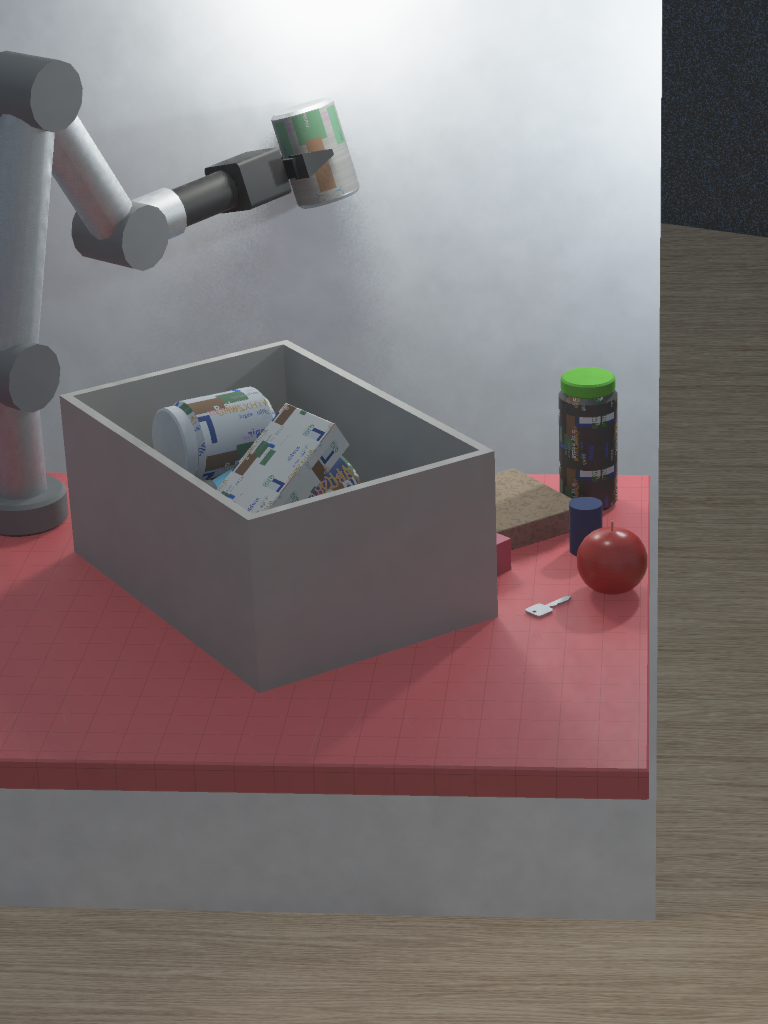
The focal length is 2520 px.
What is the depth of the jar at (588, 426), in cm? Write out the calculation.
Real size ≈ 13.2 cm
Edges: (588, 367), (588, 496)
Apparent size = 496 − 367 = 129 px
Distance from the camera = focal length × real size / apparent size = 2520 × 13.2 / 129 = 257.9 cm
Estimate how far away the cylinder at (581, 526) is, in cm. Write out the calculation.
Real size ≈ 3.2 cm
Edges: (569, 526), (601, 526)
Apparent size = 601 − 569 = 32 px
Distance from the camera = focal length × real size / apparent size = 2520 × 3.2 / 32 = 252.0 cm
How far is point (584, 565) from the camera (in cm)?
239.9
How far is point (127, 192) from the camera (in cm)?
294.9
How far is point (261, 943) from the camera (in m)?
3.266
